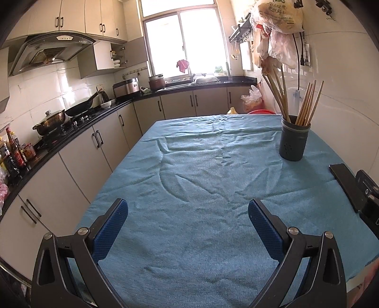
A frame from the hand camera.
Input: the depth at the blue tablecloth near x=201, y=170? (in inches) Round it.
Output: 13 in or so.
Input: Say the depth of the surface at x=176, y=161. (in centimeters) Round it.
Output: Approximately 38 cm.
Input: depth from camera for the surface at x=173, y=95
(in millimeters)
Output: Its depth is about 1493 mm.
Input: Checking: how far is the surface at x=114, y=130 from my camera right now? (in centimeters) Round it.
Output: That's 124 cm.
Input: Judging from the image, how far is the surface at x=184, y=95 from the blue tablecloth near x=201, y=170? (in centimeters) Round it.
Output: Roughly 135 cm in a straight line.
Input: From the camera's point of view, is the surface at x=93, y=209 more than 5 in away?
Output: Yes.
